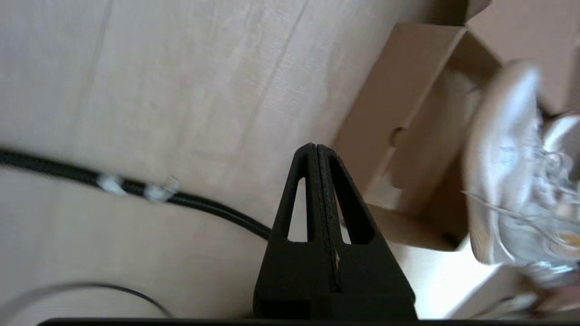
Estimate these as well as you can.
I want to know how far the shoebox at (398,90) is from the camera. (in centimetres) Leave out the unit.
40.7

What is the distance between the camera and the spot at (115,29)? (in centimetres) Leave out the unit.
32.0

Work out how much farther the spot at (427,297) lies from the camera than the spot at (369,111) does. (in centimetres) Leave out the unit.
41.9

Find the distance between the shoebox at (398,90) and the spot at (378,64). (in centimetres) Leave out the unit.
7.5

